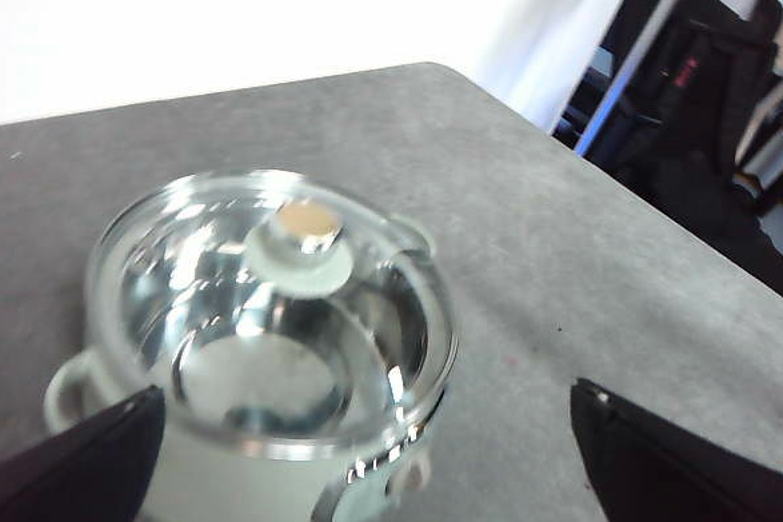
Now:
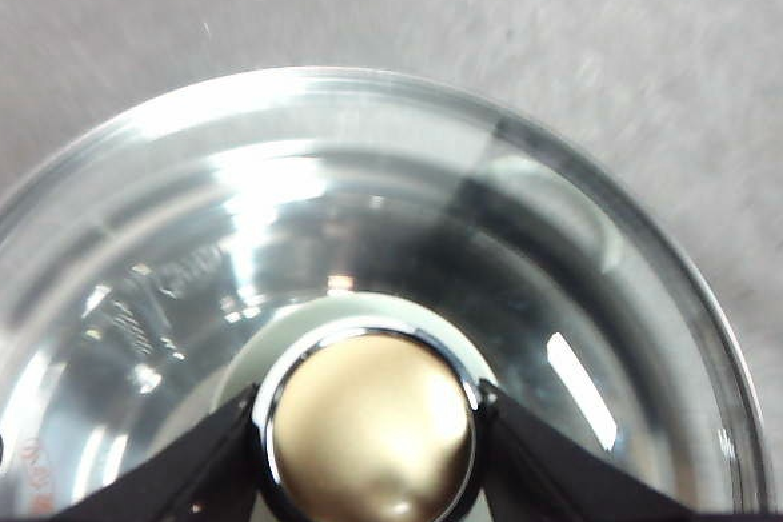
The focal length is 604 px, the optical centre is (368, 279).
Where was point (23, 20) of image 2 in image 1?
[114, 134]
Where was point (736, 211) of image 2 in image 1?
[533, 307]
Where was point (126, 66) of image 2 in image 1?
[174, 168]
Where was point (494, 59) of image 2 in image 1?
[399, 207]
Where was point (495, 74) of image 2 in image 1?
[398, 215]
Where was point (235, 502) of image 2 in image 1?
on the gripper
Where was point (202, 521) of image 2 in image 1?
on the gripper
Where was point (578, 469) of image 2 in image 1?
on the gripper
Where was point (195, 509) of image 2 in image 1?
on the gripper
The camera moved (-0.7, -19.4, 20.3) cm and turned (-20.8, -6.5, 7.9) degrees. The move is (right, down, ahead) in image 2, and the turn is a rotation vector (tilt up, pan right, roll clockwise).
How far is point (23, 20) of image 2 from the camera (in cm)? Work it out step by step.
Same point in image 1: (114, 134)
Lens distortion: small
Without the rotation = (114, 134) rotated by (20.8, 6.5, -7.9) degrees = (124, -79)
Parallax in x = 124 − 23 = 101 px
Pixels from centre = 124 − 368 = -244 px
Depth = (focal length × move right − pixels from centre × move ahead) / parallax = (604 × (-0.7) − (-244) × 20.3) / 101 = (-422.8 − (-4953.2)) / 101 = 4530.4 / 101 = 44.9 cm
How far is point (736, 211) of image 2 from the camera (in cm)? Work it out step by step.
Same point in image 1: (533, 307)
Lens distortion: small
Without the rotation = (533, 307) rotated by (20.8, 6.5, -7.9) degrees = (609, 47)
Parallax in y = 47 − 211 = -164 px
Pixels from centre = 47 − 279 = -232 px
Depth = (focal length × move down − pixels from centre × move ahead) / parallax = (604 × (-19.4) − (-232) × 20.3) / (-164) = (-11717.6 − (-4709.6)) / (-164) = -7008 / (-164) = 42.7 cm
